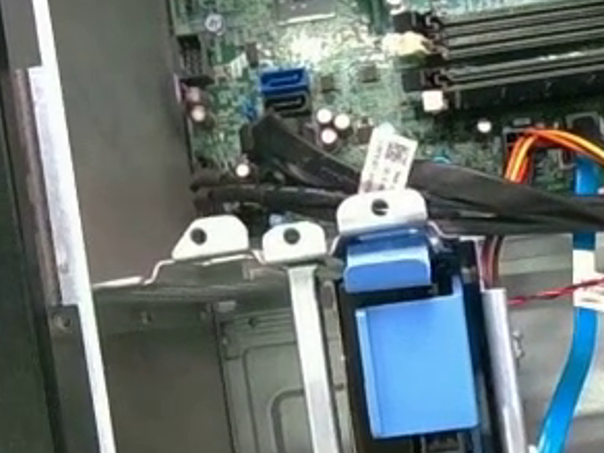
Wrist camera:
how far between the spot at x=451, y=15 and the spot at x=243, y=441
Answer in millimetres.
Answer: It's about 178 millimetres.
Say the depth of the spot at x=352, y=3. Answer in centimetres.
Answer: Roughly 31.1 centimetres.
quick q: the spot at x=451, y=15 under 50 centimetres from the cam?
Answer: Yes.
